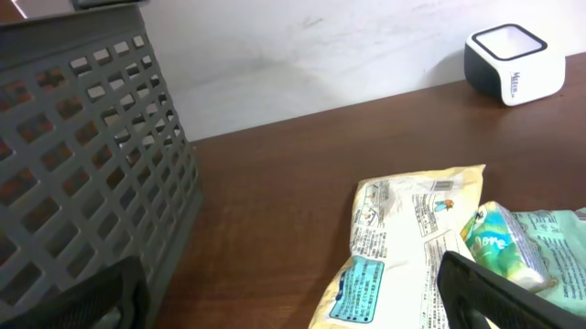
| greater camera distance (pixel 352,277, pixel 333,182) | Pixel 333,182 |
| distance camera to pixel 492,79 | 17 in |
| depth reading for pixel 186,28 | 22 in |
| pixel 436,27 vs pixel 432,266 farther | Pixel 436,27 |
| pixel 72,265 observed depth | 8 in |
| range pixel 72,265 to pixel 333,182 | 12 in |
| Distance (pixel 492,79, pixel 352,277) | 15 in |
| pixel 436,27 ↔ pixel 432,266 distance | 18 in |
